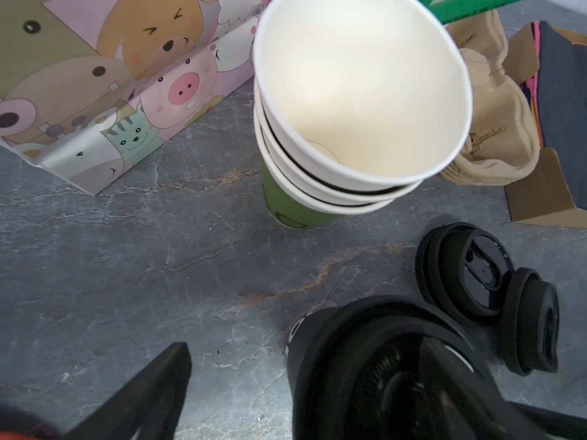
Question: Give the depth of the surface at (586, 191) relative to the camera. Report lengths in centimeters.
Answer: 24.1

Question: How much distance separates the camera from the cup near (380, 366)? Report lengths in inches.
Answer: 3.4

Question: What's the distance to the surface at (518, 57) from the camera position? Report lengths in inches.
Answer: 10.7

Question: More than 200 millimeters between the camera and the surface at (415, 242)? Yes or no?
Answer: yes

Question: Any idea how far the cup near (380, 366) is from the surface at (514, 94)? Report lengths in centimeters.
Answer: 27.9

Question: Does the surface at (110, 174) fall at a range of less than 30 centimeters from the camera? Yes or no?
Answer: yes

